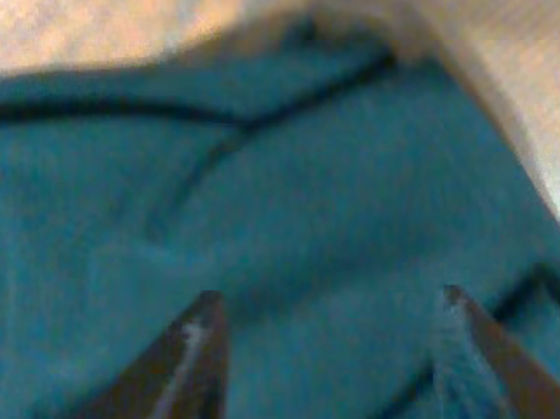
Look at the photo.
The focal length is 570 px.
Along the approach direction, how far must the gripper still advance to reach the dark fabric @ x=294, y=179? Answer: approx. 12.2 centimeters
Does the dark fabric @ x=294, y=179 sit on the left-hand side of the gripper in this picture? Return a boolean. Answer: true
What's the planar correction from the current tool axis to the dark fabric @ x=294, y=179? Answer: left by 1.3 centimeters, down by 4.0 centimeters
